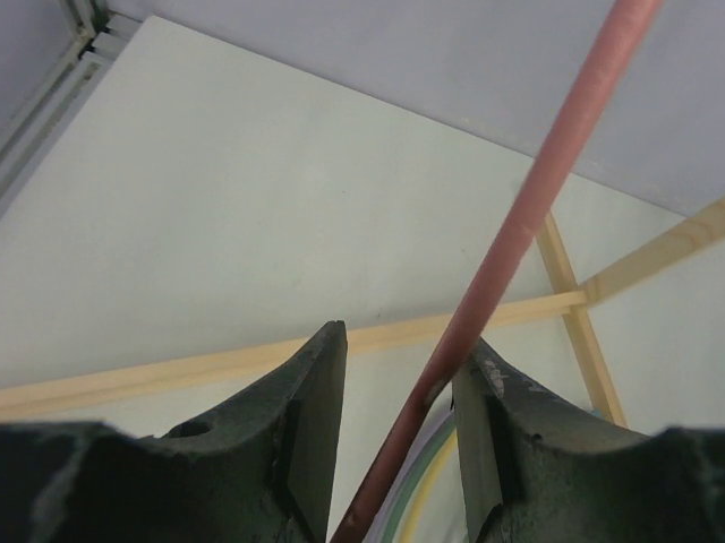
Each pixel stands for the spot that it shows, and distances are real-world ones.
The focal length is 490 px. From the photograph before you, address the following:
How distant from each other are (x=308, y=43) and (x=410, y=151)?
0.151 meters

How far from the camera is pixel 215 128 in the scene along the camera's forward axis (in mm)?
496

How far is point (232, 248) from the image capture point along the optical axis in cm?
45.1

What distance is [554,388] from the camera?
0.447m

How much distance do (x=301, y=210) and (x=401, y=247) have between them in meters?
0.102

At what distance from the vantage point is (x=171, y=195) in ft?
1.513

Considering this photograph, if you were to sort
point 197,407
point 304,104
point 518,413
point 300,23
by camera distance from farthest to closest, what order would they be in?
point 304,104 > point 300,23 > point 197,407 > point 518,413

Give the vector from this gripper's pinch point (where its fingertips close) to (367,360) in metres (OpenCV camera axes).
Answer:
(-0.006, 0.059, 0.281)

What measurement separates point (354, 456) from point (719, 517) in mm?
394

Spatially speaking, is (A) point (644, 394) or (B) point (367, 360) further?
(A) point (644, 394)

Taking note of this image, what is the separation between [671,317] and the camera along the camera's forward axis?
497 mm

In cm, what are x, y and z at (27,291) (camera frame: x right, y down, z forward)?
(-26.5, 1.6, 41.1)

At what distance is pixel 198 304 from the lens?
0.427 m

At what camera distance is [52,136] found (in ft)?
1.576

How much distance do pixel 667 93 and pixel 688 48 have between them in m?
0.047

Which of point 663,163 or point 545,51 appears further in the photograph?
point 663,163

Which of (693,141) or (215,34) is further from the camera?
(215,34)

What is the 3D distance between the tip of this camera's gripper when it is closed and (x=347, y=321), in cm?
29.4

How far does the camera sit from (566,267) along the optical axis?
0.475 m

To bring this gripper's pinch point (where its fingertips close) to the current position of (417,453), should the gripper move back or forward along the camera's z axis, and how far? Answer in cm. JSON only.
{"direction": "forward", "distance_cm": 25.3}

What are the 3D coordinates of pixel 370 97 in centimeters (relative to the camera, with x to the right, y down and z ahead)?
(1.0, -19.2, 54.2)

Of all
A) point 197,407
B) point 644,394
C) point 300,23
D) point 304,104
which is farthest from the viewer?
point 304,104

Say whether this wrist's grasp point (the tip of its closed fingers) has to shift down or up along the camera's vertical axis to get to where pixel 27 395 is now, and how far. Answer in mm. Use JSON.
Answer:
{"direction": "down", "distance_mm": 63}

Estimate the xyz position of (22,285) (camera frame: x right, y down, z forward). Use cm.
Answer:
(-27.0, 1.1, 41.2)

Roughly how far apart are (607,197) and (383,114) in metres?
0.275

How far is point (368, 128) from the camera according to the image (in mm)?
525

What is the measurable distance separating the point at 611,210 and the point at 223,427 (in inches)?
22.15
